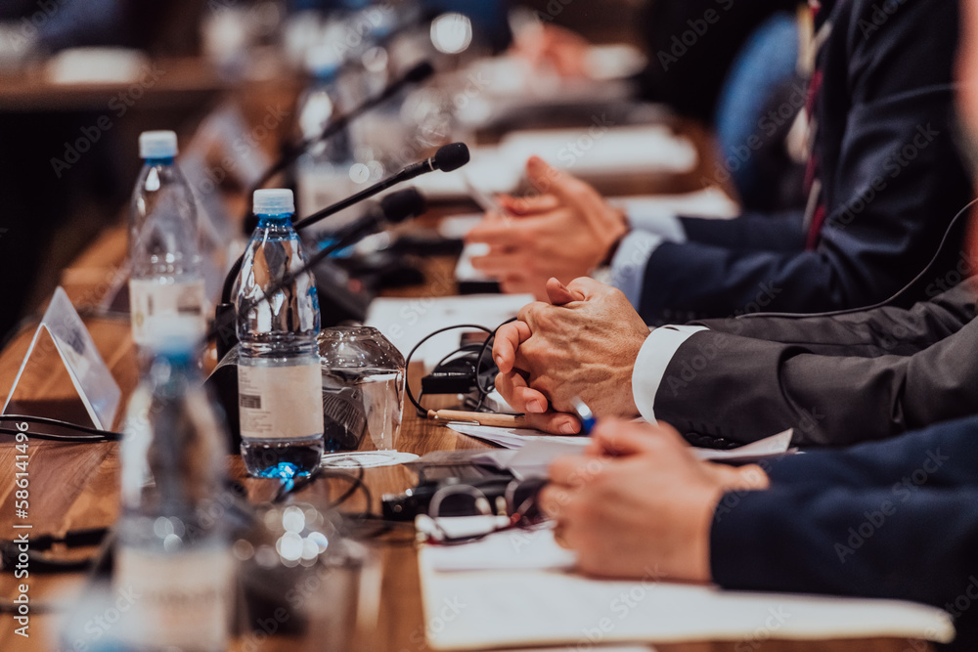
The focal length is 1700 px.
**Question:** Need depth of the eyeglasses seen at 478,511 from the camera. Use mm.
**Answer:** About 1175 mm

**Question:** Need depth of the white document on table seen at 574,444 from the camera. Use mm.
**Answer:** About 1258 mm

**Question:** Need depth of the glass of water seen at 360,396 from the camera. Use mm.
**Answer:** About 1297 mm

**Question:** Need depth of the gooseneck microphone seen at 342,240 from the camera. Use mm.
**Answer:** About 1356 mm

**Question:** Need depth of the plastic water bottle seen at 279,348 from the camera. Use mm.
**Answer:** About 1309 mm

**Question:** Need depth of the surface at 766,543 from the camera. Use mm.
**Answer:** About 1066 mm

